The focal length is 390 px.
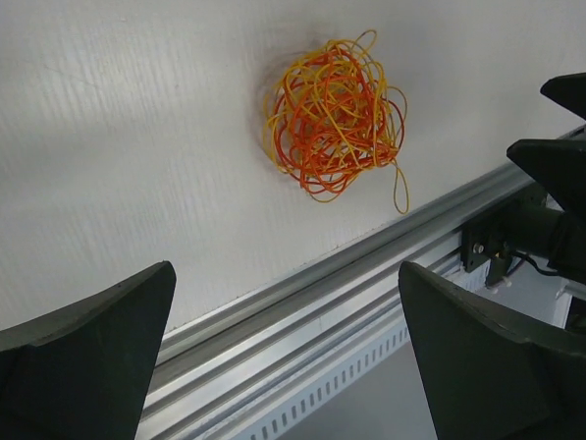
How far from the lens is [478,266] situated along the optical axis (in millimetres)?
493

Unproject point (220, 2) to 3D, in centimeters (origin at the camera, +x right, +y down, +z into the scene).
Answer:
(-4.1, -12.2, 21.7)

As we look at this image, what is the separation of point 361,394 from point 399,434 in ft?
0.498

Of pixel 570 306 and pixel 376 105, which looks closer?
pixel 376 105

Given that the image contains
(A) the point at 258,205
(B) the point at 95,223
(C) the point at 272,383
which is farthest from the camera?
(C) the point at 272,383

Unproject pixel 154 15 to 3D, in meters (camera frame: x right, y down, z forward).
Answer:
(-0.072, -0.106, 0.199)

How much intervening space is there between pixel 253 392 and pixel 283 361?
0.115 ft

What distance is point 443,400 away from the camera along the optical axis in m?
0.108

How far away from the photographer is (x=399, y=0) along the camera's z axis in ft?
0.972

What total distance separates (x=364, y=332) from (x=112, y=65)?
1.062 ft

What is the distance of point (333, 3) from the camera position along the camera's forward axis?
26.1cm

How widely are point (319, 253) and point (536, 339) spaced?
0.819 feet

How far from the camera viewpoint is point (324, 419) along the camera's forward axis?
403 mm

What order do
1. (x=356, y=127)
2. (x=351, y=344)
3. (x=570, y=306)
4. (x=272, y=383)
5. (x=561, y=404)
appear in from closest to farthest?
(x=561, y=404)
(x=356, y=127)
(x=272, y=383)
(x=351, y=344)
(x=570, y=306)

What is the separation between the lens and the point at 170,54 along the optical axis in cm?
20.9

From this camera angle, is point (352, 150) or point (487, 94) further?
point (487, 94)

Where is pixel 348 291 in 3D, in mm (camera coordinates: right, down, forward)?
(53, 67, 363)

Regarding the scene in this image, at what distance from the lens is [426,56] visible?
33.2cm

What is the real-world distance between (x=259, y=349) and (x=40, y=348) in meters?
0.257

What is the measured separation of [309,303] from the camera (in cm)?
33.6

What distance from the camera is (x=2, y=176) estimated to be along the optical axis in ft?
0.589

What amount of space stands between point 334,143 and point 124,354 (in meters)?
0.187

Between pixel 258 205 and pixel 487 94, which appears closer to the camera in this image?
pixel 258 205
